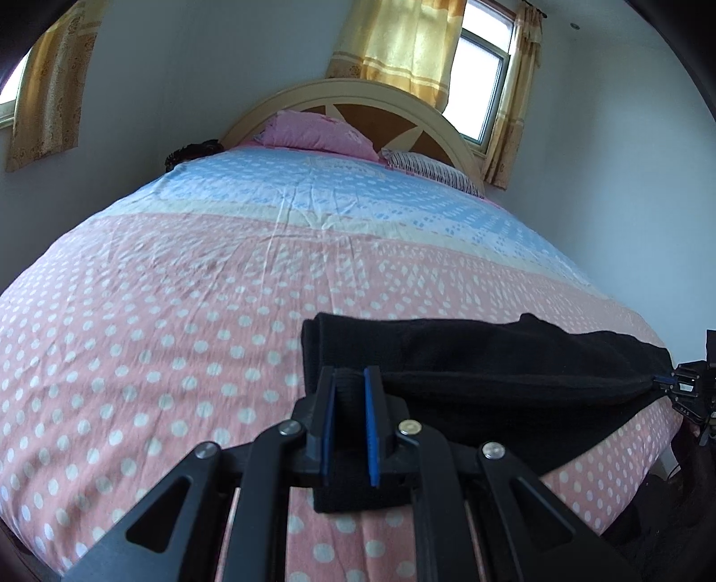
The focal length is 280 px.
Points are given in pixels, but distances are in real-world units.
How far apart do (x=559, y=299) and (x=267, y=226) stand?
20.51 inches

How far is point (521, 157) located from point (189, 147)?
2.414m

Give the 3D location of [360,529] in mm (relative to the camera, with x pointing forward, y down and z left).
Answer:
(97, 105, -5)

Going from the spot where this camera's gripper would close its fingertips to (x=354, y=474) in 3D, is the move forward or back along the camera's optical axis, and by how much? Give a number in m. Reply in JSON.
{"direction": "back", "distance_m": 0.027}

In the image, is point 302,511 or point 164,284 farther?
point 164,284

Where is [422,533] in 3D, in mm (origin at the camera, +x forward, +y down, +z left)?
(42, 49, -15)

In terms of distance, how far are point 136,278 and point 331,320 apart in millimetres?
184

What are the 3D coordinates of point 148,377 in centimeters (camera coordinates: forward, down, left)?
(12.7, 4.3, 11.9)

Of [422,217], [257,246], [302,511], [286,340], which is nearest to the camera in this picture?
[302,511]

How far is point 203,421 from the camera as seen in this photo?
12.2cm

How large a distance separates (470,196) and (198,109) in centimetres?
183.3

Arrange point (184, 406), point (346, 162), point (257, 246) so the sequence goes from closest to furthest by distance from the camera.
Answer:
point (184, 406) → point (257, 246) → point (346, 162)

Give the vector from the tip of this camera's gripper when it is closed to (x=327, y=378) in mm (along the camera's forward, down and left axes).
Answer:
(-22, -6, 9)

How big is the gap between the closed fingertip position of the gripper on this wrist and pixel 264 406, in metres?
0.053

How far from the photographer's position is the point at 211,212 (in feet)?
1.119

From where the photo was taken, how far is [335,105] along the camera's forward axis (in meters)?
1.411

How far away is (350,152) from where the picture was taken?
1.238m

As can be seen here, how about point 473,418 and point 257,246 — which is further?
point 257,246

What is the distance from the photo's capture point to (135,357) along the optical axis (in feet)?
0.439

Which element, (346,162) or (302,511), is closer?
(302,511)

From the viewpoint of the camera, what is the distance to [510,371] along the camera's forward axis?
0.599ft

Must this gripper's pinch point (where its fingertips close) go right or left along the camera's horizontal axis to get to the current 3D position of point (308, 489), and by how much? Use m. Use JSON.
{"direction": "left", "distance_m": 0.020}

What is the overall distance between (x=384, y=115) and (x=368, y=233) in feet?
5.197

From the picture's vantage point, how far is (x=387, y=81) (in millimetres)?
1369

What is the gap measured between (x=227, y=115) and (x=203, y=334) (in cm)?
188.2

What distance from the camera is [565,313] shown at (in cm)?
36.2

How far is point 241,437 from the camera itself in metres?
0.122
